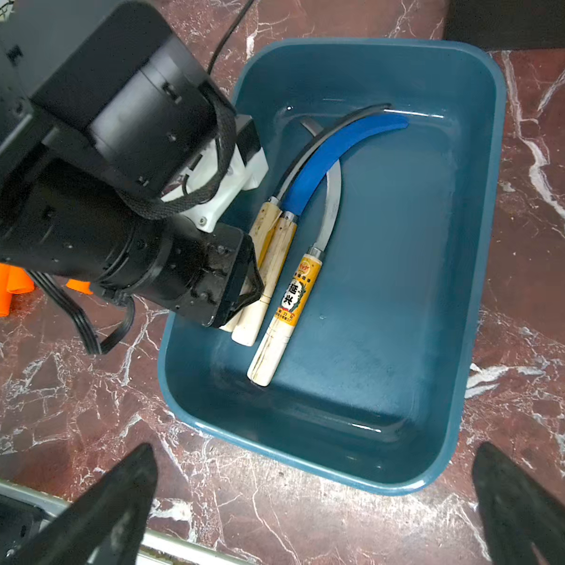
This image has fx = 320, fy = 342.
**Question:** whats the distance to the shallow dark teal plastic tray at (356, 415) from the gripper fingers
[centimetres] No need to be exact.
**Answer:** ~22 centimetres

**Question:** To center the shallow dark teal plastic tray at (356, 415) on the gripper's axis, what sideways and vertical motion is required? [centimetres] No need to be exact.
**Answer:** Right: 4 centimetres / down: 16 centimetres

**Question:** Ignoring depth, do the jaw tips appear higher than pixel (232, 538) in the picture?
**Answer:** Yep

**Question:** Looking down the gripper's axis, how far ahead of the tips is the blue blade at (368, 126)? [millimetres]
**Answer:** ~321 millimetres

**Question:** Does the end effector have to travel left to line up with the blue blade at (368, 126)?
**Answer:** Nope

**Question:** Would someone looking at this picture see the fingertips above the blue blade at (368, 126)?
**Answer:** Nope

